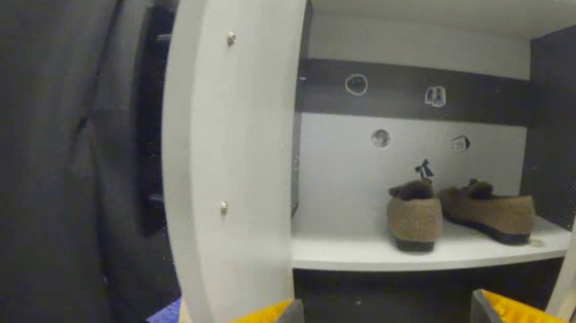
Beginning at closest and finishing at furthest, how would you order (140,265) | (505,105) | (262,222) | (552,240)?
1. (262,222)
2. (552,240)
3. (505,105)
4. (140,265)

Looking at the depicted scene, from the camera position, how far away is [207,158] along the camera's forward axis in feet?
0.538

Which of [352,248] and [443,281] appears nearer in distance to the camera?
[352,248]

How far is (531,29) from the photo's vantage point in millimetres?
487

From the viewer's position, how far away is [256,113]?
0.244 meters

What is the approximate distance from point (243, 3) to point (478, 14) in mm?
534

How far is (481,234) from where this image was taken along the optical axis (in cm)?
48.7

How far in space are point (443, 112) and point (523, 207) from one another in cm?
29.9

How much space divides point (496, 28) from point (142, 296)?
146.8cm

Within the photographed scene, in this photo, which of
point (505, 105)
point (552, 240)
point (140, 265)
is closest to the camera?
point (552, 240)

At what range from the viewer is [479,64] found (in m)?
0.592

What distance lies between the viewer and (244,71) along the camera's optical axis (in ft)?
0.674

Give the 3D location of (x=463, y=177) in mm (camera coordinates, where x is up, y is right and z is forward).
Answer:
(-45, 375, 639)

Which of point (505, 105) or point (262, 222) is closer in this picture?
point (262, 222)

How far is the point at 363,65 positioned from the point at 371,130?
0.154 m

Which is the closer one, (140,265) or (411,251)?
(411,251)

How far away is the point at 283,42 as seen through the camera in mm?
301

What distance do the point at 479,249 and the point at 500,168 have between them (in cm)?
29.5

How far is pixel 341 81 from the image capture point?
0.645 meters

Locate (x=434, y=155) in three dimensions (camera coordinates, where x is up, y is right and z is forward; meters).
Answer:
(0.011, 0.305, 0.641)

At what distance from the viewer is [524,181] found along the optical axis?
0.599 m

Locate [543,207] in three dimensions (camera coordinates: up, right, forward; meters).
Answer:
(-0.122, 0.513, 0.522)

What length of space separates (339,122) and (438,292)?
0.495m
